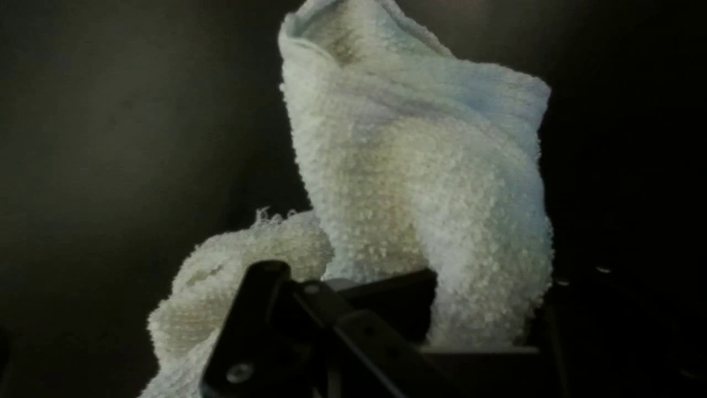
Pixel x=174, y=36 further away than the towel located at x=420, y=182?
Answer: Yes.
